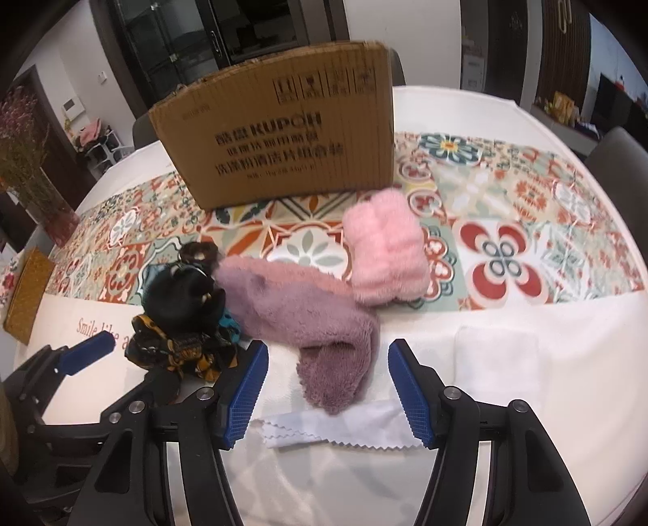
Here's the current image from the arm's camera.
The point at <255, 325> and the mauve fuzzy cloth seen at <307, 319> sit about 4.9cm from each other.
The folded white cloth seen at <498, 356> and the pink fuzzy roll seen at <385, 259> sit about 11.3cm from each other.
The point at <406, 453> and the point at <491, 201> sit about 25.9cm from each other.
The point at <292, 141> and the point at <434, 351> sit about 21.3cm from each other.
The point at <345, 124> and the point at <229, 278> sit about 16.9cm from each other.
By my estimate, the point at <406, 453> is 12.7cm from the camera.
